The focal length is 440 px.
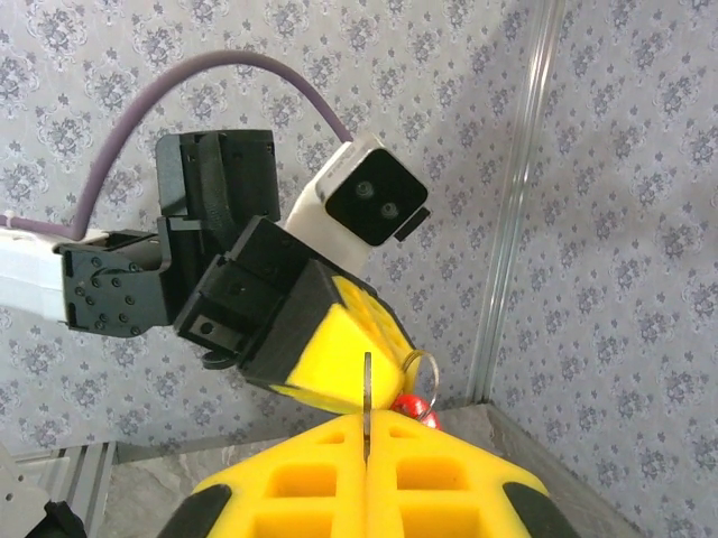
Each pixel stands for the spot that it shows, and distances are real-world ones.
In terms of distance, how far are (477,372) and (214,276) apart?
0.882 metres

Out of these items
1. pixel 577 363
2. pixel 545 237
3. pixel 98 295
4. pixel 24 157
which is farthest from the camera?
pixel 545 237

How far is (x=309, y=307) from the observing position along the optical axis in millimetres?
173

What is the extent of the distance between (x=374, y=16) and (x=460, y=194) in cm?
34.6

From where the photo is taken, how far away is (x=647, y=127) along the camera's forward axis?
2.118 feet

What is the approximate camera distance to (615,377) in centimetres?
69.9

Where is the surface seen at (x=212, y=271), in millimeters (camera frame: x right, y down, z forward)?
(-67, 1, 199)

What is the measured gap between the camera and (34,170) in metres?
0.580

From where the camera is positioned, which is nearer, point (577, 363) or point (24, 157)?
point (24, 157)

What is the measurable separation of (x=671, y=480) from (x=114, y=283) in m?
0.750

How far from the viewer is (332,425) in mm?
84

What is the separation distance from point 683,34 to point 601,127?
0.506ft

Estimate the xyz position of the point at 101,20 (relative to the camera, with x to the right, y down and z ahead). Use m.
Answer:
(-0.336, -0.323, 0.563)

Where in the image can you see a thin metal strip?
(367,387)

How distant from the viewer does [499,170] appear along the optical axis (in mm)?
864

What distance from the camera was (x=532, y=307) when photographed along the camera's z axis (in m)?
0.862

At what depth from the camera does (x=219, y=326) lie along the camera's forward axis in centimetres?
20.3
